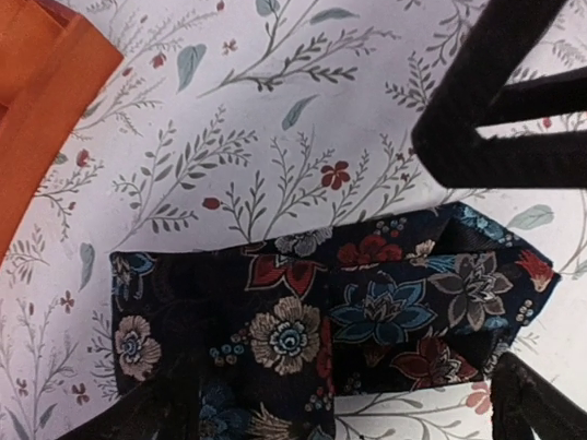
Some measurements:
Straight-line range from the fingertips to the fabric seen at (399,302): 51 mm.
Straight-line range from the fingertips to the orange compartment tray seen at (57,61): 220 mm.
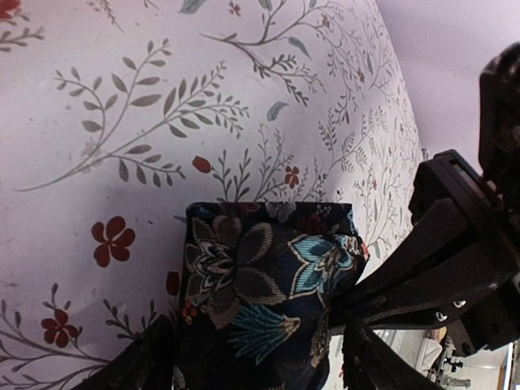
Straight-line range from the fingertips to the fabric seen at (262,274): 41 mm.
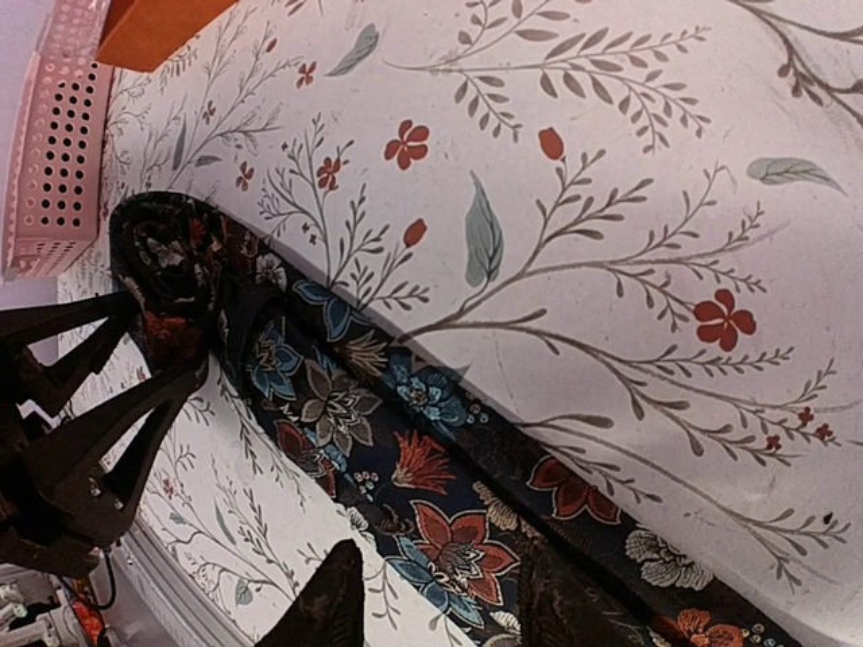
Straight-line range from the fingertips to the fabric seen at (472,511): 29 mm.
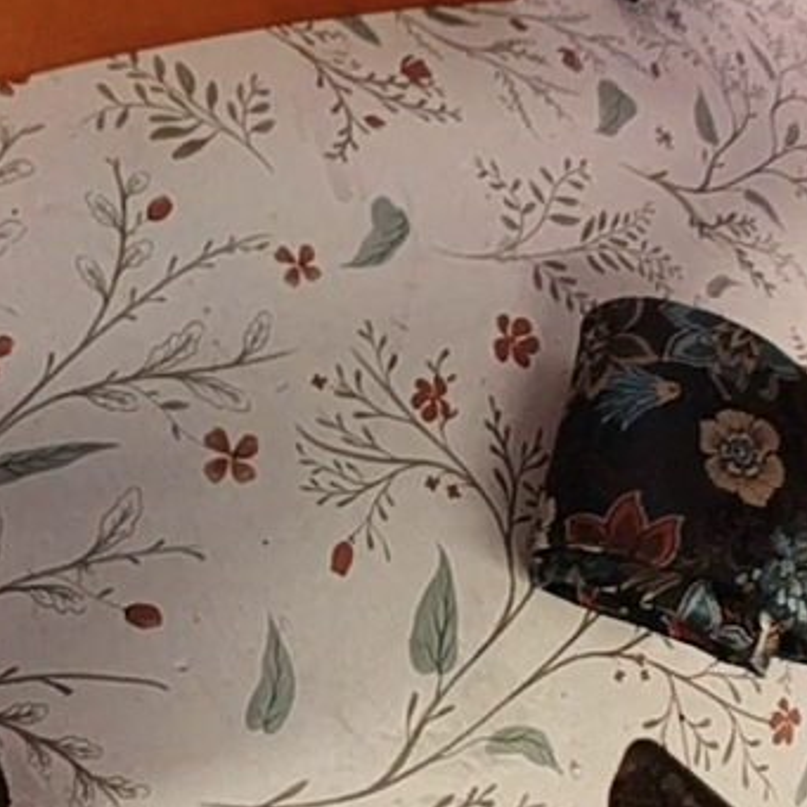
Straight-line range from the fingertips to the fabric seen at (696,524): 114 mm.
